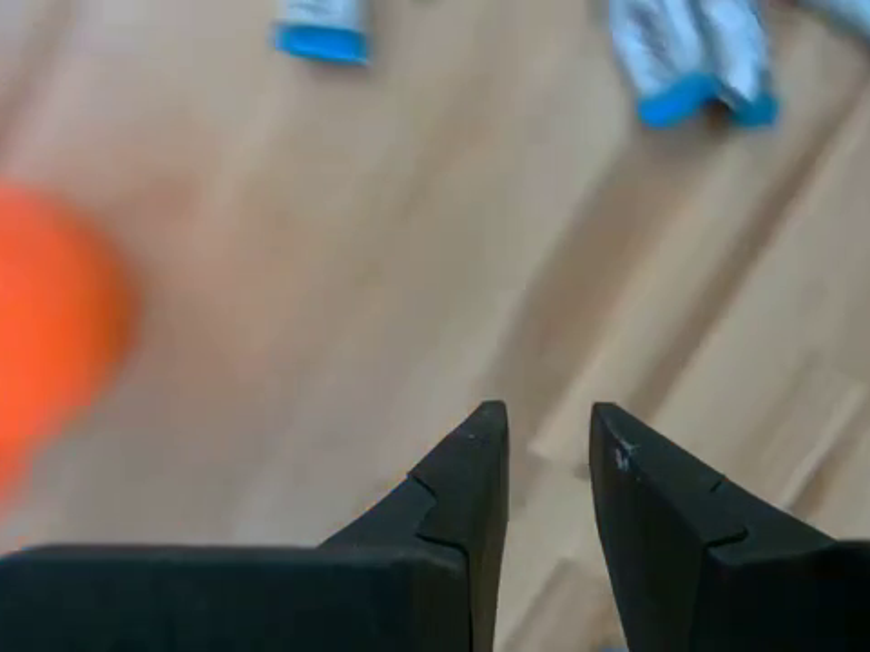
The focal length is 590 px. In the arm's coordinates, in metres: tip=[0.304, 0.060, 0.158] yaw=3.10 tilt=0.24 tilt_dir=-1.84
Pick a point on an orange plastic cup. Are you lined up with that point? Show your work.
Orange plastic cup: pixel (22, 287)
Where the gripper would land: (503, 332)
Gap right in the image ≈ -0.153 m
Gap up in the image ≈ 0.026 m
Image right, in the arm's axes = (cos(yaw), sin(yaw)) = (cos(3.10), sin(3.10)) = (-0.999, 0.042)
Image up, in the arm's axes = (-sin(yaw), cos(yaw)) = (-0.042, -0.999)
Move = gap right × image right + gap up × image up = -0.153 × (-0.999, 0.042) + 0.026 × (-0.042, -0.999) = (0.152, -0.032) m
Goal = tip + move = (0.304, 0.060) + (0.152, -0.032) = (0.456, 0.028) m
Length of the move = √(0.152² + (-0.032)²) = 0.155 m
Lined up (within 0.02 m)? 0.155 ≥ 0.02, so no
